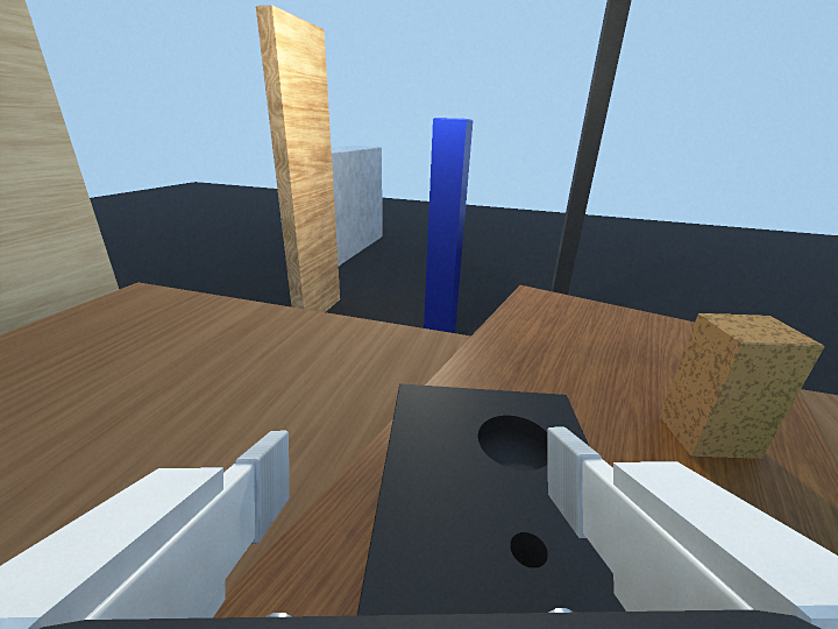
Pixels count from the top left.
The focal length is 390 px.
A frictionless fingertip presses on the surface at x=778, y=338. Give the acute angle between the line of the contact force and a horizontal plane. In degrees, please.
88
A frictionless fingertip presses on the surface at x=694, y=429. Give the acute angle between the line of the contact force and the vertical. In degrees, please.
90
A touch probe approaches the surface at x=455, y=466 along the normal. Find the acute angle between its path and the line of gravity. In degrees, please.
0
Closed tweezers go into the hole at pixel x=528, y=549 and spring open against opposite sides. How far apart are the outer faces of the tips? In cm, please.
1.4
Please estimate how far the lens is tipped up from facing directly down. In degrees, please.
64
